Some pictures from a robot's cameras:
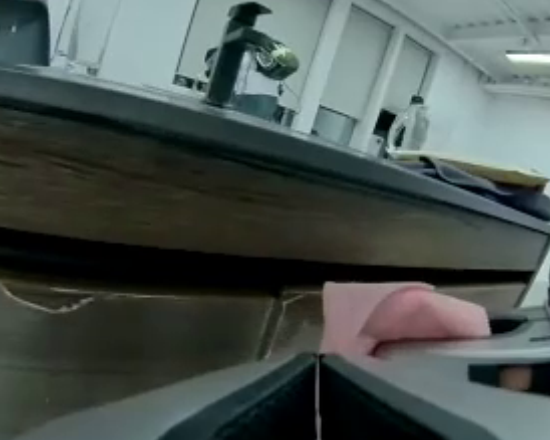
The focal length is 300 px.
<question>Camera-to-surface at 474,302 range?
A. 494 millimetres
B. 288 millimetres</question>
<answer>B</answer>
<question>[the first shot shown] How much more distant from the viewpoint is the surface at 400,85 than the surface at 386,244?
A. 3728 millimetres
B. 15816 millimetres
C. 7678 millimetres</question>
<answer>A</answer>
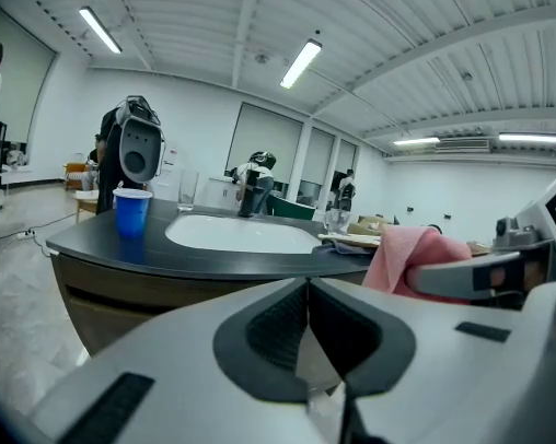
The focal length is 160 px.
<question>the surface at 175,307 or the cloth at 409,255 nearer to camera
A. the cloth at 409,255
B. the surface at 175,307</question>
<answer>A</answer>
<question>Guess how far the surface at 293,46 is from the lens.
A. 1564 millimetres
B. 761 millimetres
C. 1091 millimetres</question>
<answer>A</answer>
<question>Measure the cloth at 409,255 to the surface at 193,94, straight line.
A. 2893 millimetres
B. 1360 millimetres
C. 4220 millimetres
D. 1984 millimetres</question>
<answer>C</answer>
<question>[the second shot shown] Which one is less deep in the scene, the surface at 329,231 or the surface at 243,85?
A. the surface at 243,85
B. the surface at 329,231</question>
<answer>B</answer>
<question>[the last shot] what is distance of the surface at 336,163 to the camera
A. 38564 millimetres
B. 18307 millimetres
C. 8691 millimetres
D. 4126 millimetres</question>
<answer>D</answer>
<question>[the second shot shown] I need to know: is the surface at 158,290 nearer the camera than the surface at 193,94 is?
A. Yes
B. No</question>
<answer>A</answer>
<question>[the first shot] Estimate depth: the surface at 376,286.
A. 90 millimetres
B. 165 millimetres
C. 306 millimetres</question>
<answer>B</answer>
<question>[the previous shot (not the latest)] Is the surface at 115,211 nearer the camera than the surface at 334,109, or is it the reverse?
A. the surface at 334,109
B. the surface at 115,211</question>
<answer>B</answer>
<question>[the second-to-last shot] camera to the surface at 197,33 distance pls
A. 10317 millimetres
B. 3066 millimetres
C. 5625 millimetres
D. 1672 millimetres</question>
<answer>B</answer>
